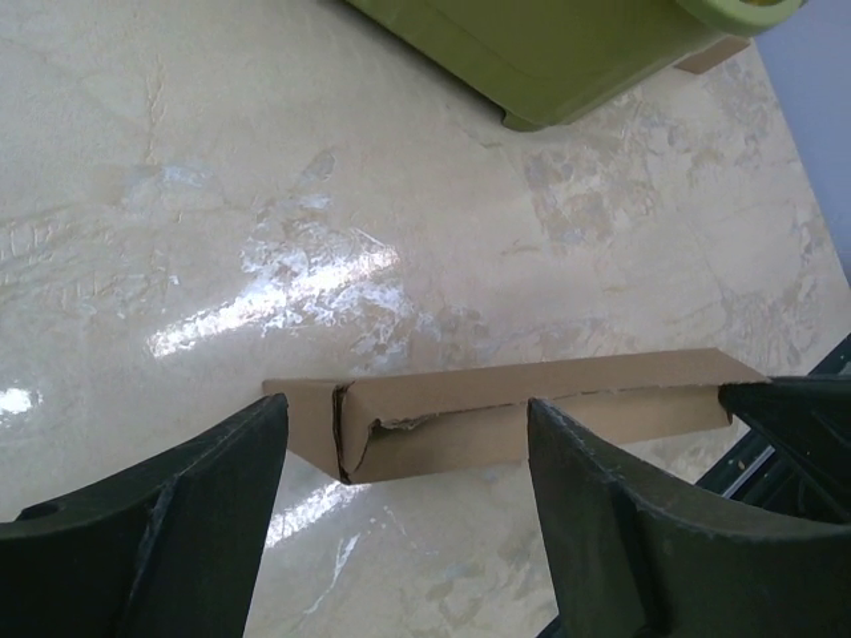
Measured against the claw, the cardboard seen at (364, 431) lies left.
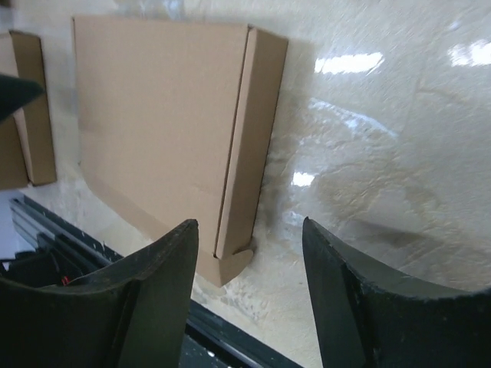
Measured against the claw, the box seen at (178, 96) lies left.
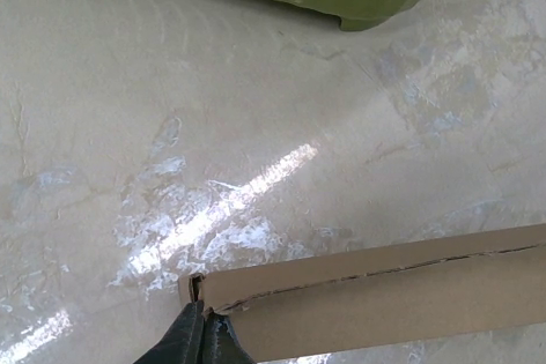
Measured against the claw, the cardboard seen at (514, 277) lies right.
